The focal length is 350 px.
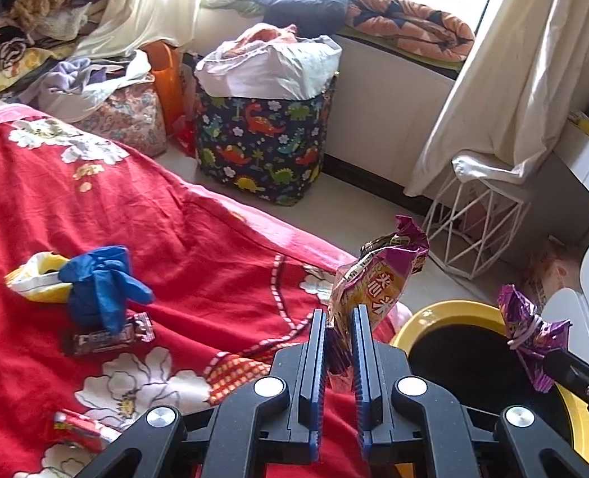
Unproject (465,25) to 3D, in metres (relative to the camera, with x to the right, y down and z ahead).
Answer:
(0.647, -0.851, 1.051)

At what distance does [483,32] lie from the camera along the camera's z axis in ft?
3.003

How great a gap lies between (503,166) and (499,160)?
0.201 ft

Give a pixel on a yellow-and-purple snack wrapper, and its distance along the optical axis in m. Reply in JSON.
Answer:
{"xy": [381, 274], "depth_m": 0.134}

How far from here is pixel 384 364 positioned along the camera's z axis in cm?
8.8

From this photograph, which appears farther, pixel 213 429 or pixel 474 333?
pixel 474 333

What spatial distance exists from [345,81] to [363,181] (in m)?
0.468

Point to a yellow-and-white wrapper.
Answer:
(30, 280)

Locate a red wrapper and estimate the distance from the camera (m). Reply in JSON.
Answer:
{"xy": [77, 429], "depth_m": 0.167}

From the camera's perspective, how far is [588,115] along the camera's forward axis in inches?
37.00

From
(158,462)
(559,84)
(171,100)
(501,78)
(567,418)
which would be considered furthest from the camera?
(171,100)

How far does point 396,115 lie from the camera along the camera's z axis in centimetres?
134.5

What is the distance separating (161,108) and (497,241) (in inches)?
60.62

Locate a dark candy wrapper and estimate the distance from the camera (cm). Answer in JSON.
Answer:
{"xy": [110, 337], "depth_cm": 23.3}

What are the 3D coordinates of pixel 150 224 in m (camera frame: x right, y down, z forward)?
(-0.151, -0.014, 0.340)

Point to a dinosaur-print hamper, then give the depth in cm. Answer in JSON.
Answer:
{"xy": [263, 140], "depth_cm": 114.7}

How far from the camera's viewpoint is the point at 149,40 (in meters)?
1.288

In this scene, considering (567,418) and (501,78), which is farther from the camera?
(501,78)

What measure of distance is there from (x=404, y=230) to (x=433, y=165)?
3.933 feet

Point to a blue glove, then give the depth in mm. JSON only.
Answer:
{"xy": [103, 283], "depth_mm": 233}

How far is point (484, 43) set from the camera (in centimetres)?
91.8

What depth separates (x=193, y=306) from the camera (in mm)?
307

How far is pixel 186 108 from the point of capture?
1.548 m
